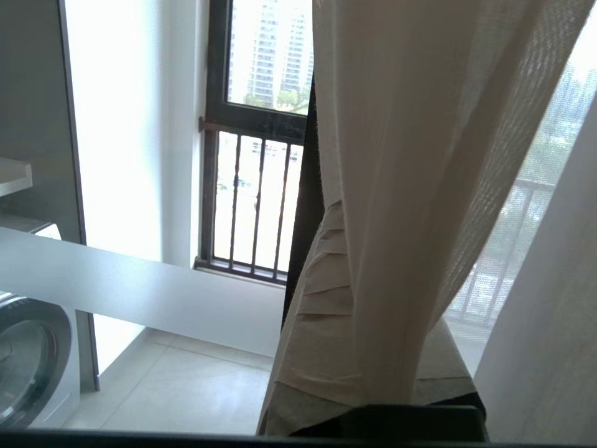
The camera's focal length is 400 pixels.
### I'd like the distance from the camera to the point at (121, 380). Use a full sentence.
The distance from the camera to the point at (121, 380) is 1.87 meters.

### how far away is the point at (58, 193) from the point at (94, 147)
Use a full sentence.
The straight-line distance between the point at (94, 147) and the point at (58, 193) is 0.20 meters.

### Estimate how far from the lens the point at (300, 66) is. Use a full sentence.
The camera is separated from the point at (300, 66) by 1.90 meters.

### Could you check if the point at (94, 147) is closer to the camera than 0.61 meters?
Nope

